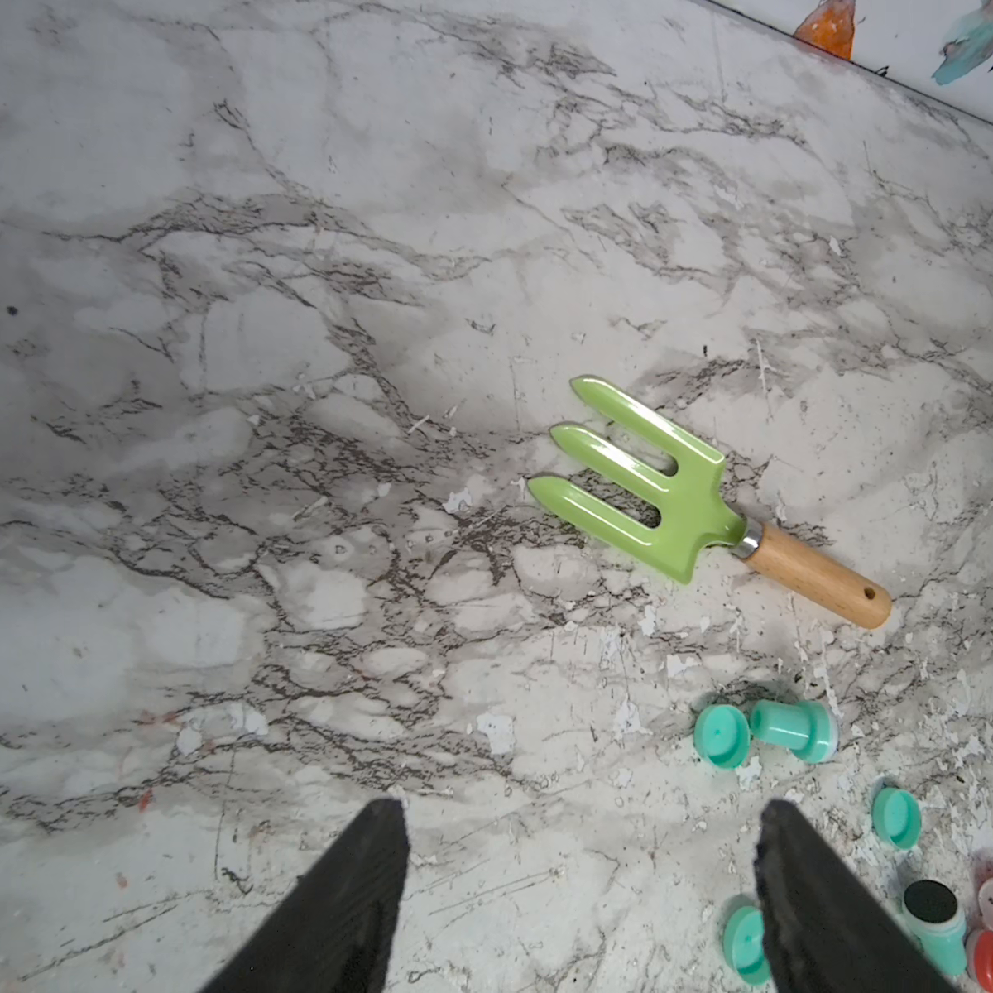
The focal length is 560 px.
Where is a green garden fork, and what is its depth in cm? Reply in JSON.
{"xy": [696, 525], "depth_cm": 27.4}
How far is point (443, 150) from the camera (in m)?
0.266
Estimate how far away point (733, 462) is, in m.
0.297
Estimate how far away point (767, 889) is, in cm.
8.2
